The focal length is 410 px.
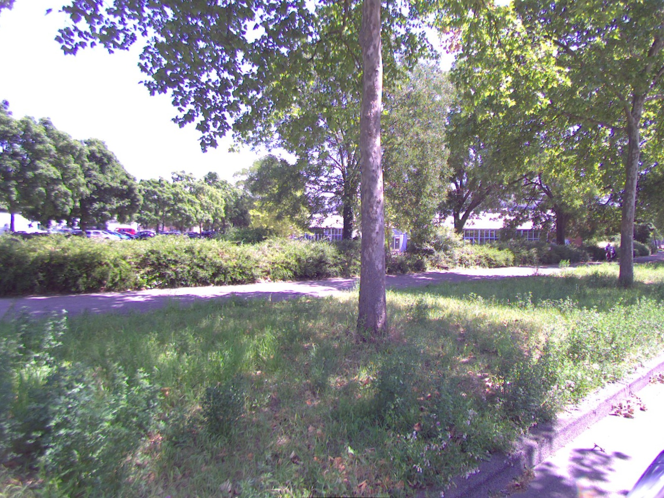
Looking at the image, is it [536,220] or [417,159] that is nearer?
[417,159]

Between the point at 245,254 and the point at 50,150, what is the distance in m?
23.7

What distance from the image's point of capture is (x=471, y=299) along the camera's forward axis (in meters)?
8.48

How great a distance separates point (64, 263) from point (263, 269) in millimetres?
5238

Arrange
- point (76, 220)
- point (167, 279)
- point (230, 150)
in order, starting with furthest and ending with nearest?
point (76, 220)
point (167, 279)
point (230, 150)

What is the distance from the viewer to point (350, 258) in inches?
603

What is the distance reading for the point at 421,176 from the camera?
1666cm

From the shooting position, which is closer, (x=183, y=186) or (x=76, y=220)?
(x=76, y=220)

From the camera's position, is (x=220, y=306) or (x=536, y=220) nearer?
(x=220, y=306)

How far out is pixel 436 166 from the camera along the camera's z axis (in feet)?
56.5

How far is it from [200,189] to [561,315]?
6376 cm

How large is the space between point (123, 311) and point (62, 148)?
2837 cm

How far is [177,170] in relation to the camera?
214 ft

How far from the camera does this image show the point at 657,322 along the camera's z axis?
610 centimetres

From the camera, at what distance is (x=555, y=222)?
41820mm

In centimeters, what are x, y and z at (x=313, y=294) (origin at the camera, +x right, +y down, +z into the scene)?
(-42, 102, 957)

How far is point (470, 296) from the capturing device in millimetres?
9425

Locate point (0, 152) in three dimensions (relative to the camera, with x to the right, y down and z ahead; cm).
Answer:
(-2300, -644, 2945)

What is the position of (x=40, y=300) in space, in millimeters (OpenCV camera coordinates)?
(-6067, 1038, 8851)

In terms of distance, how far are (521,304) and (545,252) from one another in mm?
20120

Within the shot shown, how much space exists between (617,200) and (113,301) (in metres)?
39.3

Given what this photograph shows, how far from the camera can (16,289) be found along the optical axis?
30.6 ft

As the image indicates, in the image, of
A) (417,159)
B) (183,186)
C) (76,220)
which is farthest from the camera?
(183,186)
